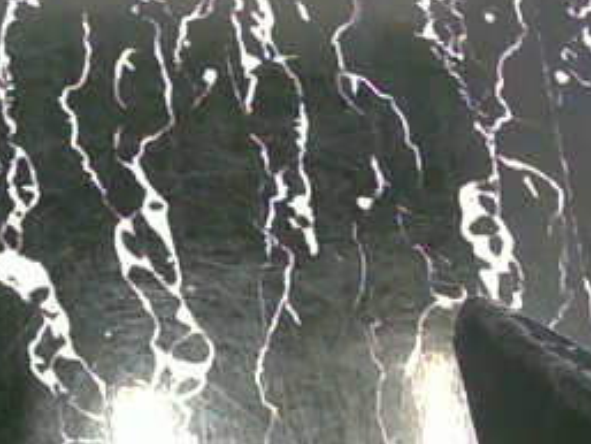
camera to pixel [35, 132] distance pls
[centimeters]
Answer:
approx. 36.4 centimeters
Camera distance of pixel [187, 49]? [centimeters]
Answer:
approx. 39.7 centimeters
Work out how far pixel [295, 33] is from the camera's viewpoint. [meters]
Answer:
approx. 0.419 meters
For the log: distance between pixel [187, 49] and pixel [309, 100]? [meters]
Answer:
approx. 0.061 meters
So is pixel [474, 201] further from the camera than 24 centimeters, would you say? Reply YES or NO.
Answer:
YES
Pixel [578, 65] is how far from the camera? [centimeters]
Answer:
approx. 47.6 centimeters
